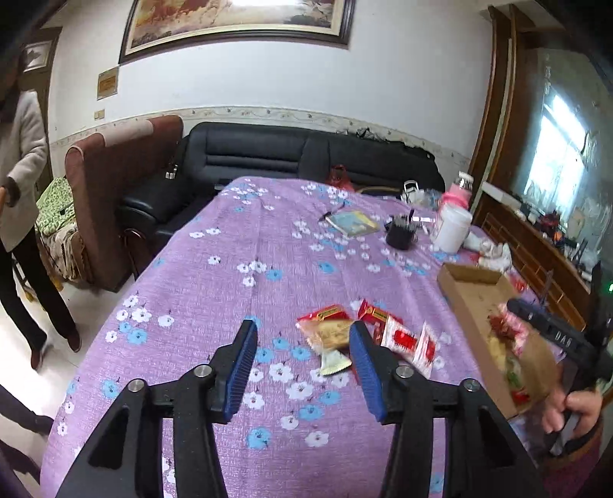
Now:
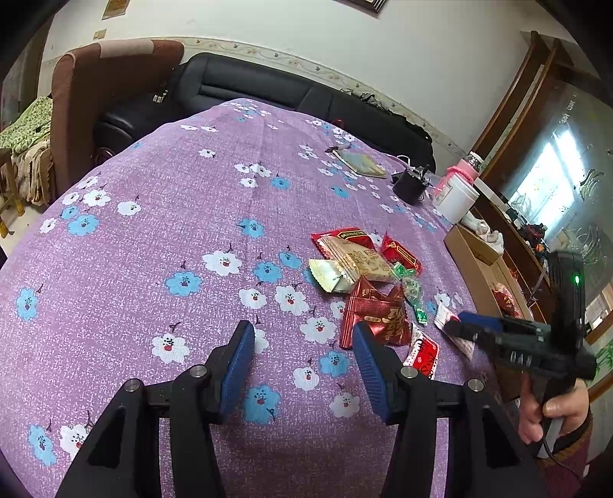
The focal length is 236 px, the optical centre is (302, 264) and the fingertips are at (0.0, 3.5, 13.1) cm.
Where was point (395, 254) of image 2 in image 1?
[371, 318]
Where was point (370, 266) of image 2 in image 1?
[337, 338]
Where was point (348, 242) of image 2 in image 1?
[323, 321]
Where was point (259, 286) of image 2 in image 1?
[258, 366]
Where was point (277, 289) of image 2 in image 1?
[271, 366]
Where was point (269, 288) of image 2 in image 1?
[265, 366]
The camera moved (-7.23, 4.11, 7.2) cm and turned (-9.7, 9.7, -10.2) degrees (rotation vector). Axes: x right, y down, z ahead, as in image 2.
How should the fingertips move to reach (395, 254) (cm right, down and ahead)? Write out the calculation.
Same point in image 1: (371, 318)
Lens distortion: small
With the camera's turn undone = (371, 318) rotated by (9.7, -9.7, 10.2) degrees = (322, 283)
Disparity in x = 322 - 395 = -73 px
Pixels from centre = 322 - 302 = 20 px
Depth = (focal length * move right - pixels from centre * move ahead) / disparity = (236 * (-7.23) - 20 * 7.2) / (-73) = (-1706.28 - 144) / (-73) = -1850.28 / (-73) = 25.3 cm
Right of the camera: about 10.6 cm
Down from the camera: about -1.2 cm
Offset = (right, down, depth) - fingertips = (10.6, -1.2, 25.3) - (0.0, 3.5, 13.1) = (10.6, -4.7, 12.2) cm
Would the fingertips close on that exact spot? no
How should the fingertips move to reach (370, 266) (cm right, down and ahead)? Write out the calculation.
Same point in image 1: (337, 338)
Lens distortion: small
With the camera's turn undone = (337, 338) rotated by (9.7, -9.7, 10.2) degrees = (287, 297)
Disparity in x = 287 - 370 = -83 px
Pixels from centre = 287 - 302 = -15 px
Depth = (focal length * move right - pixels from centre * move ahead) / disparity = (236 * (-7.23) - (-15) * 7.2) / (-83) = (-1706.28 - (-108)) / (-83) = -1598.28 / (-83) = 19.3 cm
Right of the camera = (x - centre x) * depth / focal length = (370 - 302) * 19.3 / 236 = 5.6 cm
Down from the camera = (y - centre y) * depth / focal length = (266 - 264) * 19.3 / 236 = 0.2 cm
Offset = (right, down, depth) - fingertips = (5.6, 0.2, 19.3) - (0.0, 3.5, 13.1) = (5.6, -3.3, 6.2) cm
Would the fingertips close on that exact spot? no
